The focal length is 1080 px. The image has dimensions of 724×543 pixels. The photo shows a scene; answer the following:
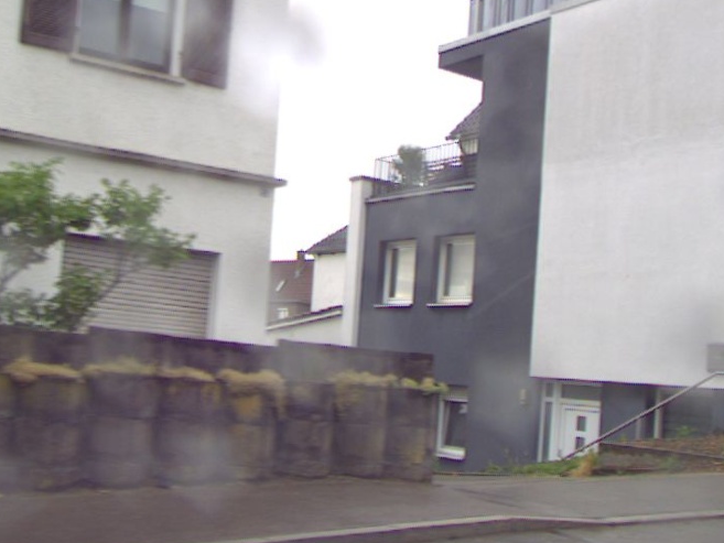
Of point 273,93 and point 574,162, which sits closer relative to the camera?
point 273,93

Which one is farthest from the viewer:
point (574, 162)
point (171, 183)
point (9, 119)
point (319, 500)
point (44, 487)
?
point (574, 162)

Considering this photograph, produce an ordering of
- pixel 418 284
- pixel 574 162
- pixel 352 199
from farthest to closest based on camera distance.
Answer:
pixel 352 199 > pixel 418 284 > pixel 574 162

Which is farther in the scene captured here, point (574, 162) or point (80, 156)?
point (574, 162)

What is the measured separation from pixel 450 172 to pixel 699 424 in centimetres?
865

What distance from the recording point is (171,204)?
457 inches

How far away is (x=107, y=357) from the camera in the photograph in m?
7.78

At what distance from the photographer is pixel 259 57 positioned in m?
12.4

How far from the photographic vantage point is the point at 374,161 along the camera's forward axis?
947 inches

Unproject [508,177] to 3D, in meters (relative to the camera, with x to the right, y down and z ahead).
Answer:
(2.61, -1.63, 20.47)

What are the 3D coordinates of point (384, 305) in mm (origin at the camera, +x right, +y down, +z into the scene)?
(401, 693, 22942)

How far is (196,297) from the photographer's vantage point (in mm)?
11918

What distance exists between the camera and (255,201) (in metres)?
12.3

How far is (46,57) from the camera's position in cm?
1083

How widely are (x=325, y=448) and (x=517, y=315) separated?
37.3 ft

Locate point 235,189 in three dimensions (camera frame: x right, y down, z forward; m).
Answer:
(-1.44, -0.88, 12.10)

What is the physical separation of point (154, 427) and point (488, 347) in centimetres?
1302

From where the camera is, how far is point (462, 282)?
21.5 m

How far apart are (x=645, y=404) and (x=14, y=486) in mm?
12668

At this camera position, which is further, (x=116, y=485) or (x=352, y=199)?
(x=352, y=199)

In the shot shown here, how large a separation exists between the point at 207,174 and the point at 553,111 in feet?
30.8

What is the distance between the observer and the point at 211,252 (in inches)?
471

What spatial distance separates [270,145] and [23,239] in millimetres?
3738
